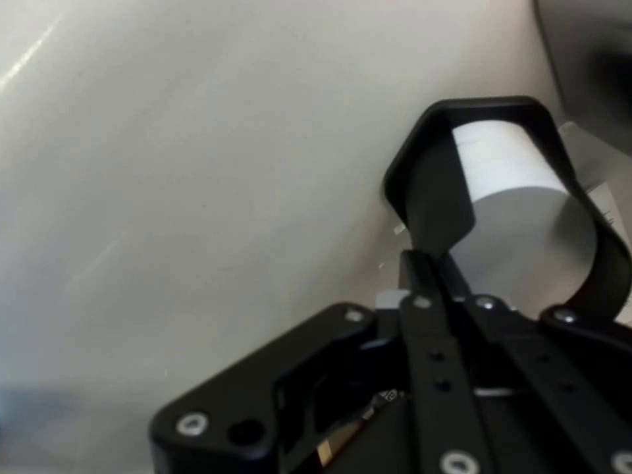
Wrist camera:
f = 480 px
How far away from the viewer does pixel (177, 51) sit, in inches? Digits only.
7.1
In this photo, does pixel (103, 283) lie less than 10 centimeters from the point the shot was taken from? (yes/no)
no
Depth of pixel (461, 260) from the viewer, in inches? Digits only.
6.7
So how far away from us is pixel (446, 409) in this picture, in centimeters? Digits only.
7.9
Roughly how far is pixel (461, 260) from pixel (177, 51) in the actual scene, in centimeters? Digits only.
12.9
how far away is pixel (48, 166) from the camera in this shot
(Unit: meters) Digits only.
0.194
